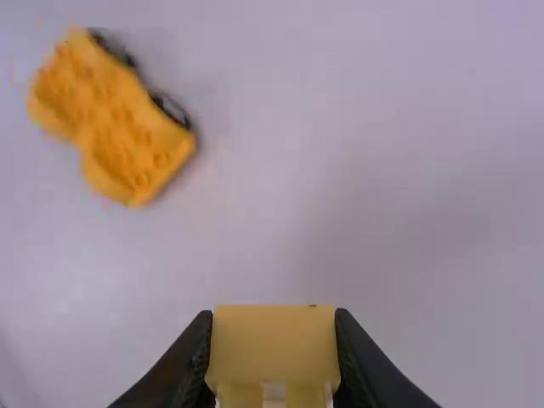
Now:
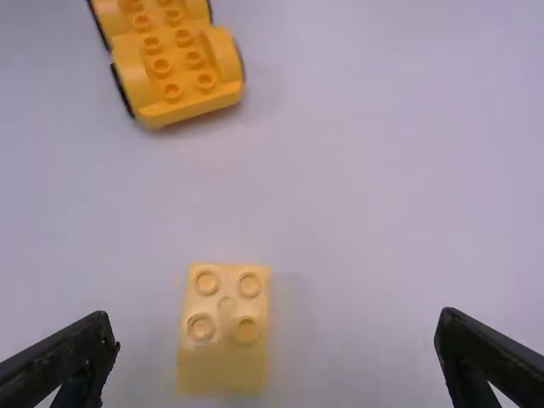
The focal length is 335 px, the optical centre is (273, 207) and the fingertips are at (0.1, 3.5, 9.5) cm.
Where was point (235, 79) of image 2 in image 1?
[180, 141]
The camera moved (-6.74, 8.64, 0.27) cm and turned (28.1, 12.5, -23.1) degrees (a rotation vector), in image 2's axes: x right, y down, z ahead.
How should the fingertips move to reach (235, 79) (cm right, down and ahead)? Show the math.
Same point in image 1: (180, 141)
Lens distortion: small
Without the rotation = (180, 141) rotated by (-28.1, -12.5, 23.1) degrees = (99, 256)
Shift in y = 256 - 79 = 177 px
Pixels from centre = 256 - 207 = 49 px
Depth = (focal length * move down - pixels from centre * move ahead) / shift = (335 * 8.64 - 49 * 0.27) / 177 = (2894.4 - 13.23) / 177 = 2881.17 / 177 = 16.3 cm
Right of the camera = (x - centre x) * depth / focal length = (235 - 273) * 16.3 / 335 = -1.8 cm
Down from the camera = (y - centre y) * depth / focal length = (79 - 207) * 16.3 / 335 = -6.2 cm
Offset = (right, down, depth) - fingertips = (-1.8, -6.2, 16.3) - (0.1, 3.5, 9.5) = (-1.9, -9.7, 6.8) cm
Between the fingers? no
